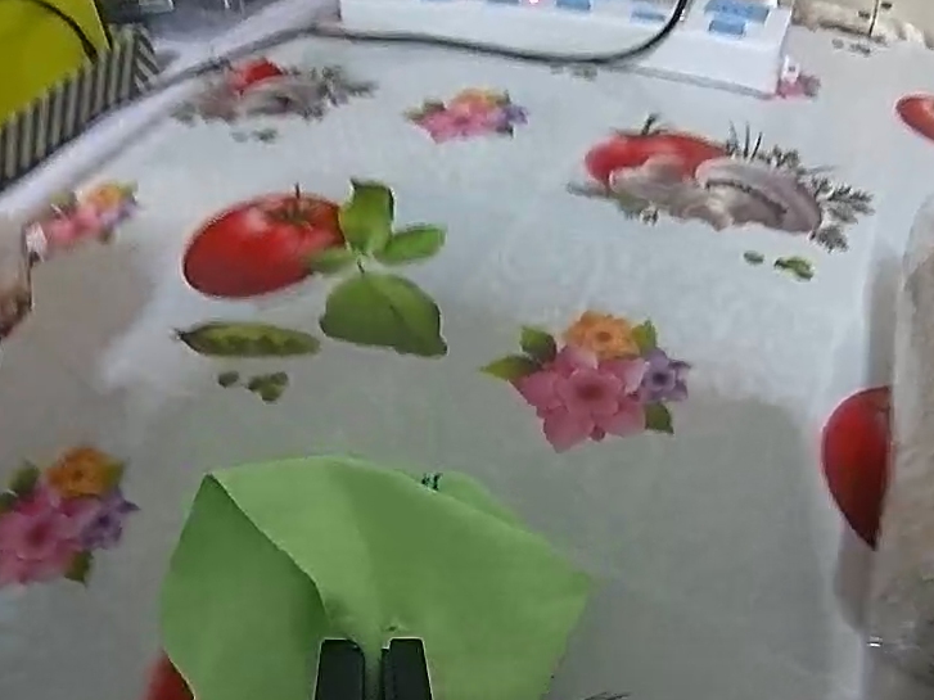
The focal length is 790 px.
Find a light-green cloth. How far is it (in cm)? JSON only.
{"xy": [297, 552], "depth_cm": 13.5}
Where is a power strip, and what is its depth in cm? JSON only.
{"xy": [732, 41], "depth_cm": 31.4}
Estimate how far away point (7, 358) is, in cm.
28.7
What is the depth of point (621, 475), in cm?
20.3
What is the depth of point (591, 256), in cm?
25.9
